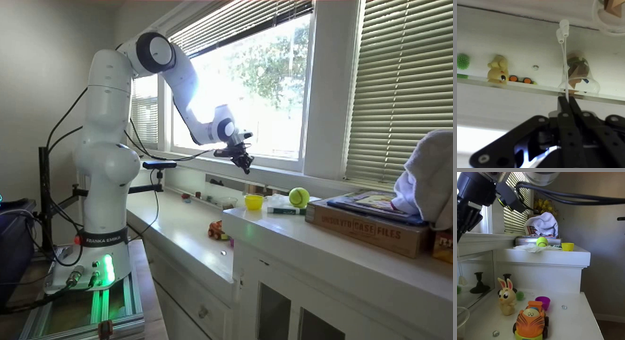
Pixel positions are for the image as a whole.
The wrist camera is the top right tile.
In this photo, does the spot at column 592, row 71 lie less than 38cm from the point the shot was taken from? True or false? False
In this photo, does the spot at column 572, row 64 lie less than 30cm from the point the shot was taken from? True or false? False
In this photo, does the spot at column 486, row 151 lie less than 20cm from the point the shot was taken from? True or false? True
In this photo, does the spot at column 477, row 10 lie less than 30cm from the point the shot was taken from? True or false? False
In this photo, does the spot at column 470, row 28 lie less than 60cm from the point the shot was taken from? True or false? True
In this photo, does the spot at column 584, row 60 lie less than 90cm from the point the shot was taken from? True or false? True
